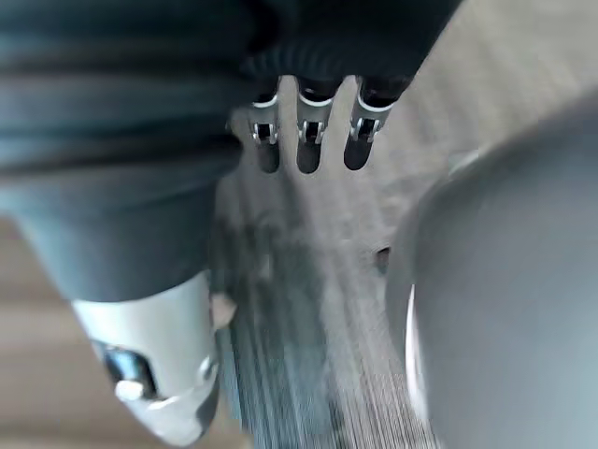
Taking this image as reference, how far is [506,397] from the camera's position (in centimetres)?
13.0

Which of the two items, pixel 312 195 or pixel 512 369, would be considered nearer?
pixel 512 369

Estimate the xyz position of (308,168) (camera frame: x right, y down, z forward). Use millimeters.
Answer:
(11, -42, 178)

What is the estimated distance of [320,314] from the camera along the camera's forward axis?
55.6cm

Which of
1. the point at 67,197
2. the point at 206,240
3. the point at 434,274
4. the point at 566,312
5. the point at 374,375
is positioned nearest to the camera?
the point at 67,197

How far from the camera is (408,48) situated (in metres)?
0.06

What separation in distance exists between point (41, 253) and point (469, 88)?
2.289 ft

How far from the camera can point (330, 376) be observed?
0.53 m

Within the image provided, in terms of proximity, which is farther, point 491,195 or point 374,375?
point 374,375

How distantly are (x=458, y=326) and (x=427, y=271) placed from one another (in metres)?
0.03

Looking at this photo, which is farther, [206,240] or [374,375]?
[374,375]

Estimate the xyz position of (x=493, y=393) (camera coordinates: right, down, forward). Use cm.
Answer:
(9.8, 7.6, 13.5)

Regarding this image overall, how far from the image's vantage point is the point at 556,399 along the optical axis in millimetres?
114

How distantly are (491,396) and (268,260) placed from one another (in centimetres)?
50.4

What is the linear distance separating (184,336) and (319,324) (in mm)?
501

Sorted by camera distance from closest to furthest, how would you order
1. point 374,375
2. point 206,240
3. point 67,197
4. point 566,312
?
point 67,197 < point 206,240 < point 566,312 < point 374,375

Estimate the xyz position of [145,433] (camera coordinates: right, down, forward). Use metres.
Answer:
(-0.098, 0.134, 0.190)

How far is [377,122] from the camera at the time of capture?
0.13 meters

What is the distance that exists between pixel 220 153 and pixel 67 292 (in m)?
0.05

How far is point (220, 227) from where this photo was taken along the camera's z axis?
0.67 m

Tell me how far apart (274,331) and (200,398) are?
19.70 inches

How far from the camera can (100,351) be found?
79 mm

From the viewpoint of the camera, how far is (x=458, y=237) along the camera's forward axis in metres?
0.15
